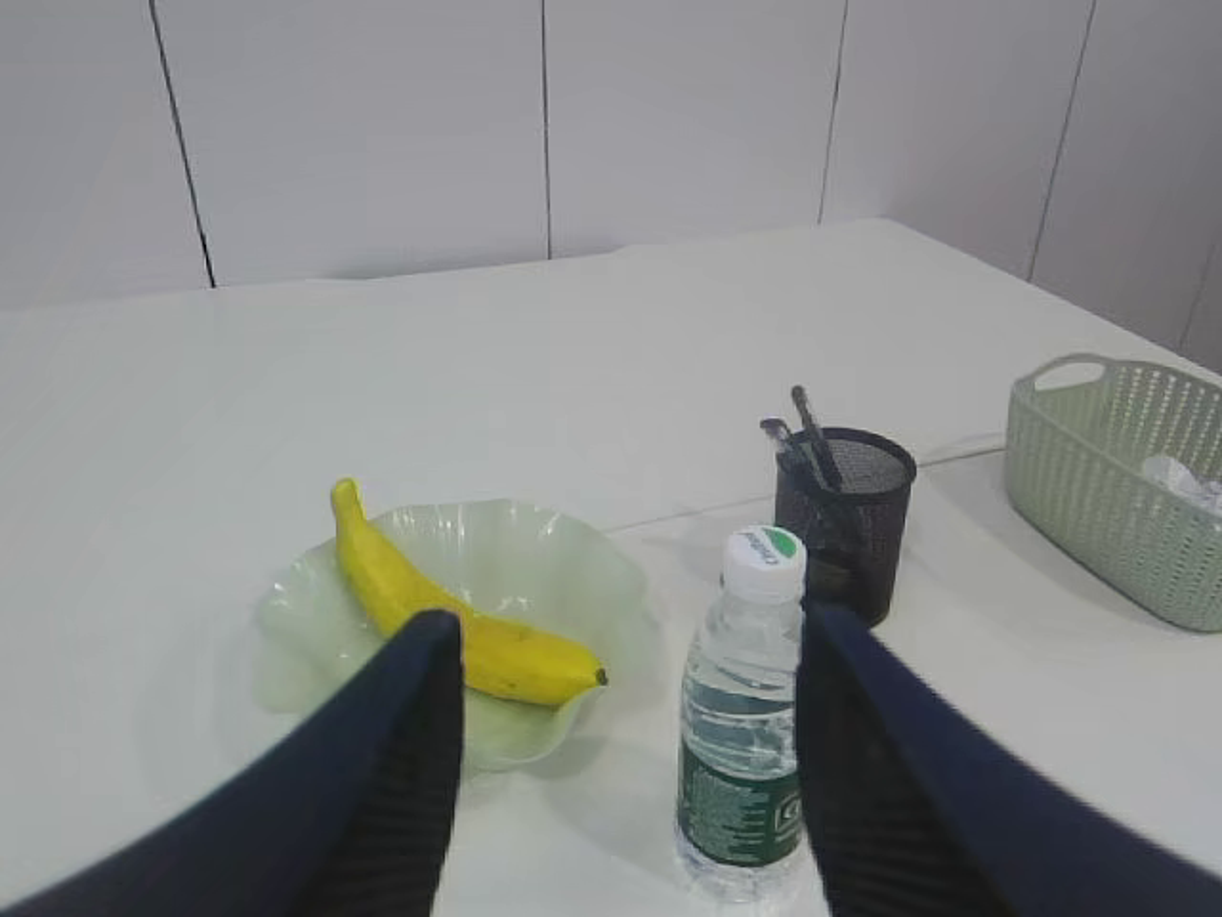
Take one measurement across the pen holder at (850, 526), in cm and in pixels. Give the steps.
Real size ≈ 7.6 cm
Edge pixels: (775, 510), (902, 535)
Size in pixels = √((902 − 775)² + (535 − 510)²) = 129 px
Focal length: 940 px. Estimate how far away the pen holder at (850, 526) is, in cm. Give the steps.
Distance = focal length × real size / size in pixels = 940 × 7.6 / 129 = 55.4 cm
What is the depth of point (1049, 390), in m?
0.71
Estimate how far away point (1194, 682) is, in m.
0.55
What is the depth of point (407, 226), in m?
1.12
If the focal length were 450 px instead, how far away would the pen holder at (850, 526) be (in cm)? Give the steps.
Distance = focal length × real size / size in pixels = 450 × 7.6 / 129 = 26.5 cm
